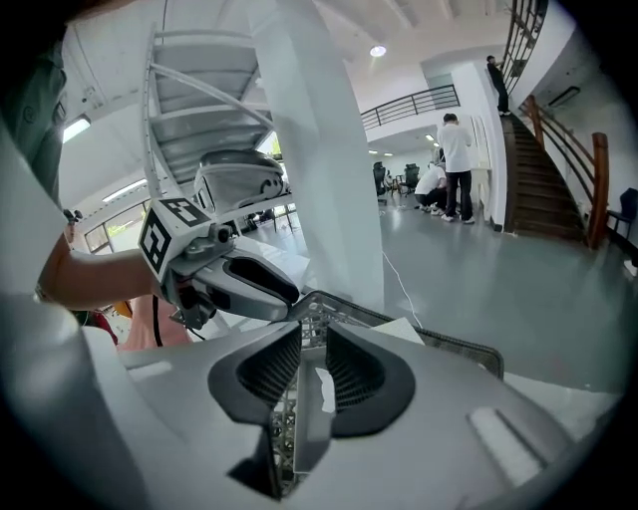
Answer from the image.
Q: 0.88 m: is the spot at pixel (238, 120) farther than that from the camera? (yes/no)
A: no
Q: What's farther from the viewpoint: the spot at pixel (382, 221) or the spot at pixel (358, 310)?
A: Farther: the spot at pixel (382, 221)
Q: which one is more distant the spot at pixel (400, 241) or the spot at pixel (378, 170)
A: It would be the spot at pixel (378, 170).
